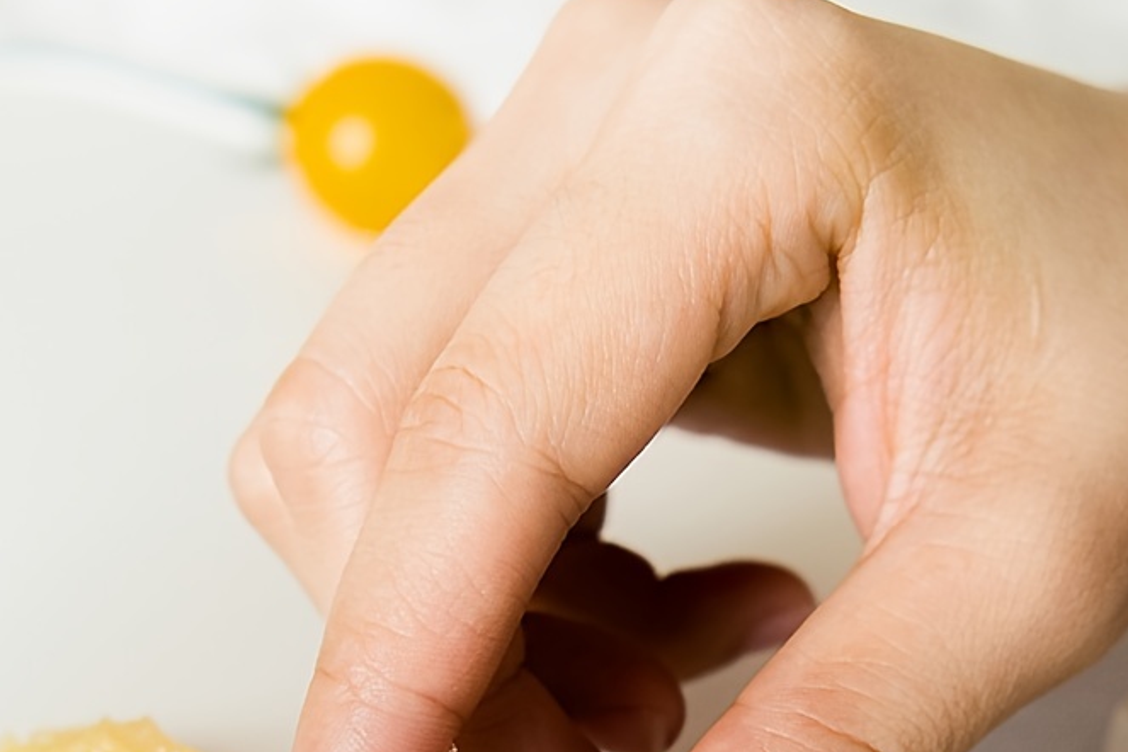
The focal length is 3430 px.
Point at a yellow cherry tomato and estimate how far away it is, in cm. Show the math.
Pixel: (375, 138)
Edges: (303, 181), (450, 91)
Size in pixels = √((450 − 303)² + (181 − 91)²) = 172 px
Physical size ≈ 2.3 cm
Distance from the camera = focal length × physical size / size in pixels = 3430 × 2.3 / 172 = 45.9 cm
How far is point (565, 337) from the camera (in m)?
0.296
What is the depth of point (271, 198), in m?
0.474
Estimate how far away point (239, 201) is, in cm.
47.2
